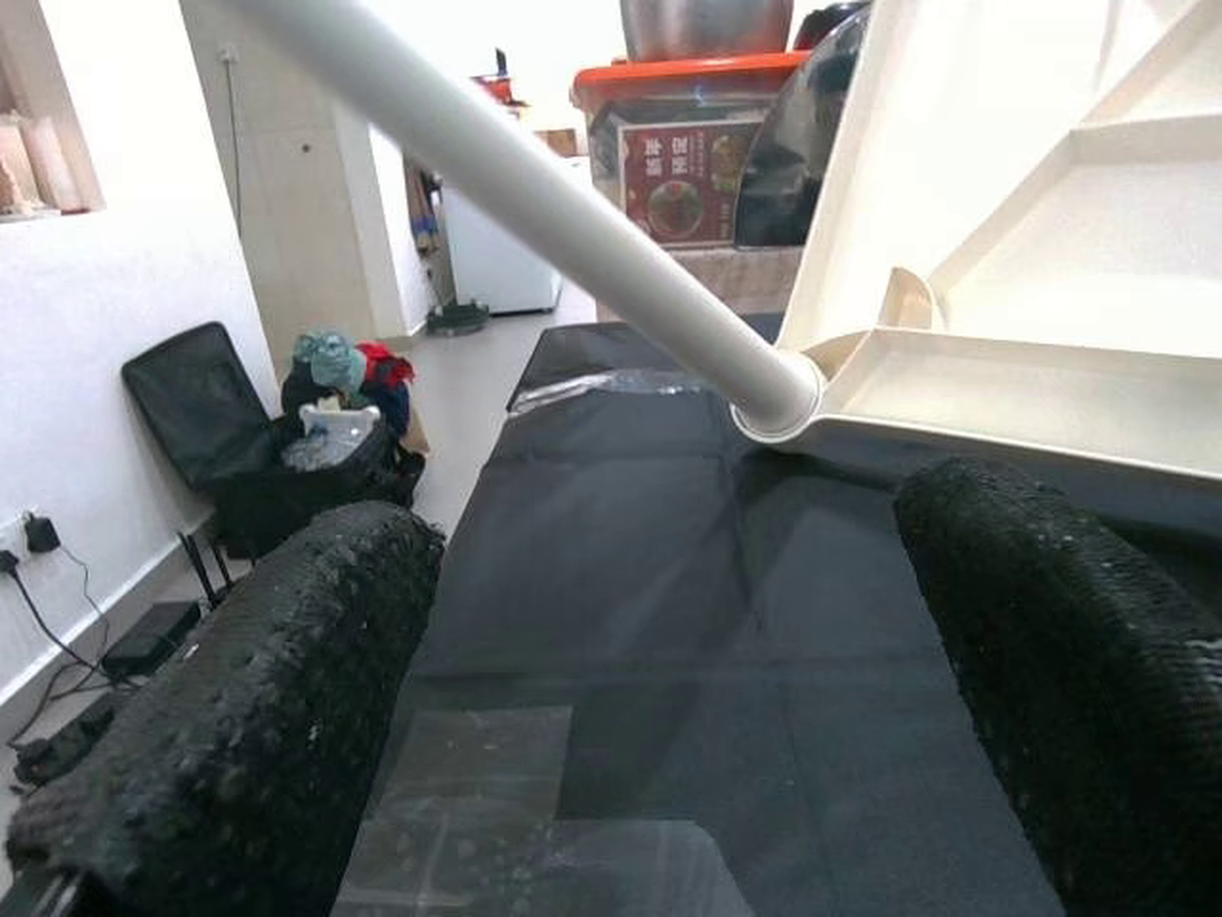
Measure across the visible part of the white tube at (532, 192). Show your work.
True size ≈ 3.3 cm
Edges: (504, 227), (559, 160)
Apparent size = √((559 - 504)² + (227 - 160)²) = 87 px
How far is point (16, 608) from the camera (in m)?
1.277
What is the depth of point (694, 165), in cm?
115.8
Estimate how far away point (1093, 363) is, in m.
0.354
